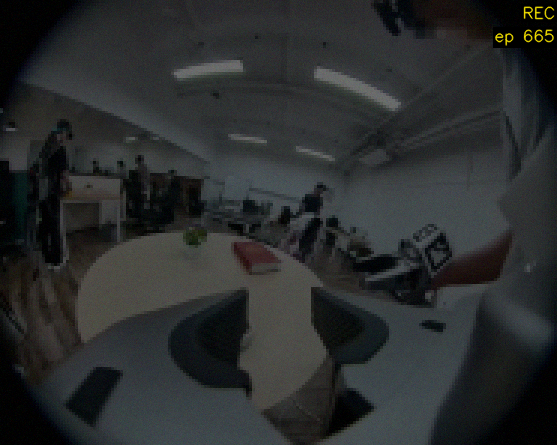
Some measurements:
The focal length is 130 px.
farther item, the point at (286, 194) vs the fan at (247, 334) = point at (286, 194)
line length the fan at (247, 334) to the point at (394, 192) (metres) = 3.72
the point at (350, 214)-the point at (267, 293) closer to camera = point at (267, 293)
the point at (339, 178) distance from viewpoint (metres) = 4.95
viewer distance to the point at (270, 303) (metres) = 0.41
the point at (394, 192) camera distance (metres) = 2.47
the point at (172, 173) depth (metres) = 4.24
